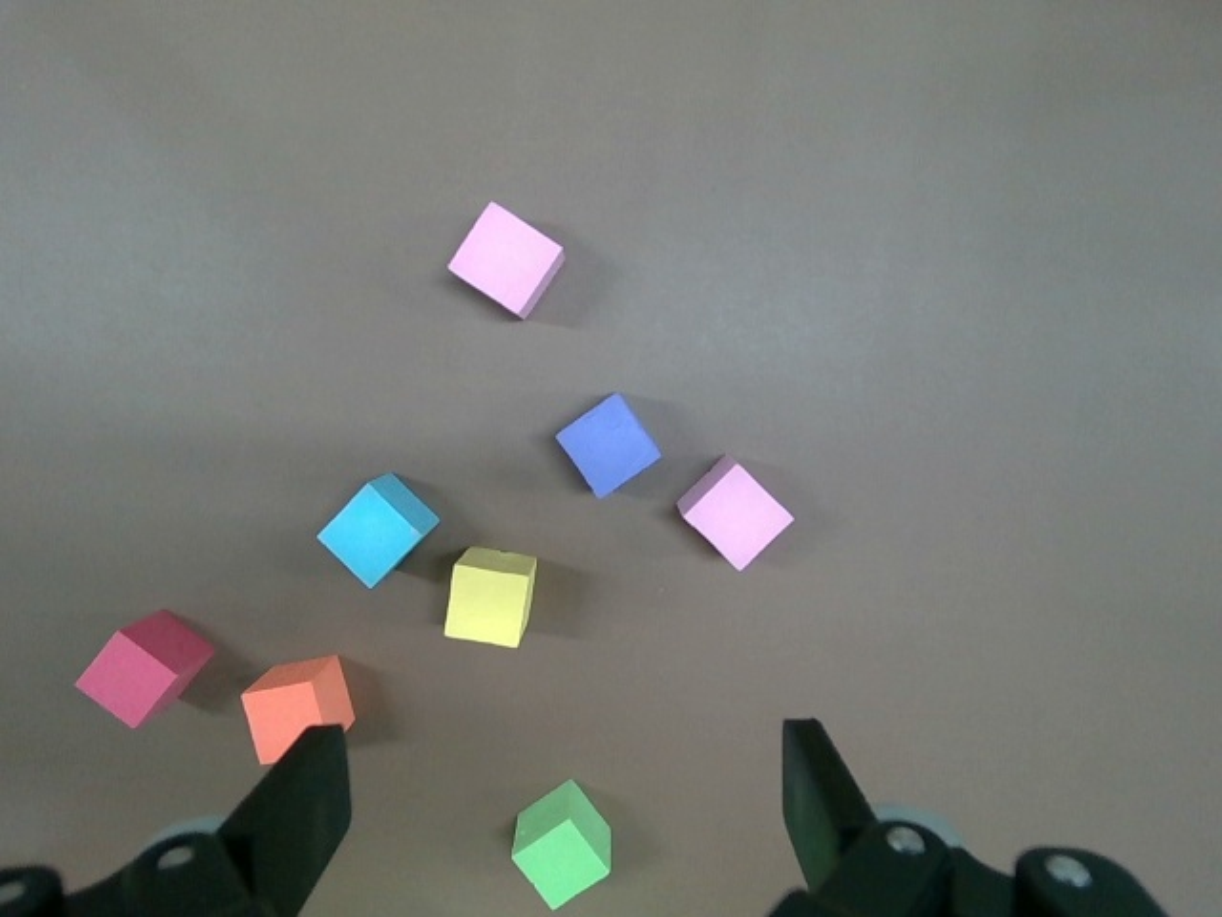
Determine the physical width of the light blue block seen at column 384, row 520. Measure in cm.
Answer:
7.4 cm
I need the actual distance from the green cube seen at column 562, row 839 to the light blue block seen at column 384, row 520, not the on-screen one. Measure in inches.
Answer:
11.8 in
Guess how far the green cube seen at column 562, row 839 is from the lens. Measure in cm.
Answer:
60.5 cm
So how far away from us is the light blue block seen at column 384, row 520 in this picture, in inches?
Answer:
22.2 in
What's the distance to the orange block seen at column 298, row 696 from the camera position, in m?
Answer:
0.584 m
